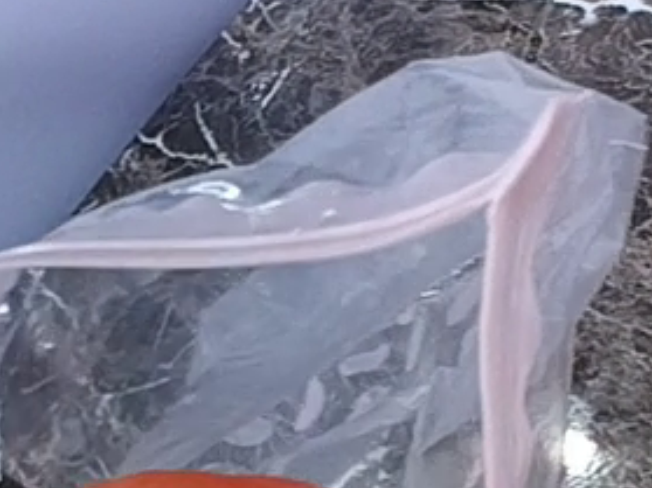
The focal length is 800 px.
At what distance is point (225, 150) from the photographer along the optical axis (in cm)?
60.2

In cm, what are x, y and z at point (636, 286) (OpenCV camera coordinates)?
(14.4, 1.5, 35.2)

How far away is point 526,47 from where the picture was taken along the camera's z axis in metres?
0.468

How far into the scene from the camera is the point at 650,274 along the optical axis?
35.1cm

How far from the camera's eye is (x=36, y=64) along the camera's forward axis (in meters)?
0.681

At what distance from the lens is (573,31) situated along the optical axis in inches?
17.80

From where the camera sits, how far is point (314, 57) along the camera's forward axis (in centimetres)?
59.7

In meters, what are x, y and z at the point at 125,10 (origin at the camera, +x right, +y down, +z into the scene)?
(-0.177, -0.219, 0.703)

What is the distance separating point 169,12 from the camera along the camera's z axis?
2.381ft

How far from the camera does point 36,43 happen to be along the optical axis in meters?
0.674

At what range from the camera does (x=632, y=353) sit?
1.105 feet

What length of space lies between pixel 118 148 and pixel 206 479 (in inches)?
27.85

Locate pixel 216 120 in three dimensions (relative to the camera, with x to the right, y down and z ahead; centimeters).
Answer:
(-8.6, -10.0, 63.4)
